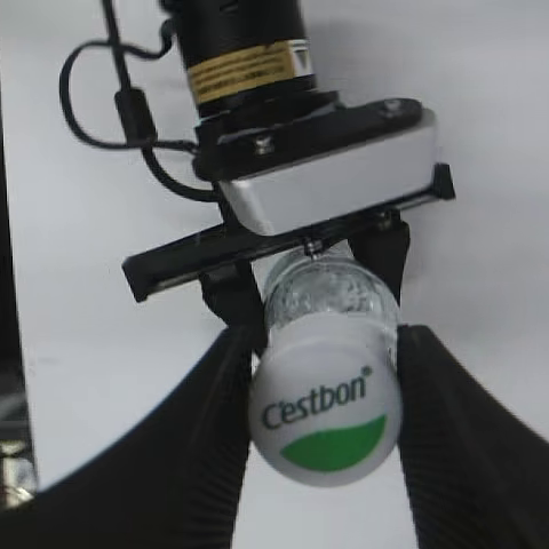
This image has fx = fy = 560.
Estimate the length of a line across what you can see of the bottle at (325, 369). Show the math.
Real size ~ 2.6 cm
Edge pixels: (259, 360), (397, 379)
Apparent size = sqrt((397 - 259)**2 + (379 - 360)**2) = 139 px
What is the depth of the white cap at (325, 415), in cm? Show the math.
Real size ~ 3.2 cm
Edge pixels: (325, 313), (325, 486)
Apparent size = 486 - 313 = 173 px
Distance = focal length * real size / apparent size = 560 * 3.2 / 173 = 10.4 cm
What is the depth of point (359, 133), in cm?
18.1
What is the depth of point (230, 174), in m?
0.174
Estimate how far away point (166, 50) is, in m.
0.265
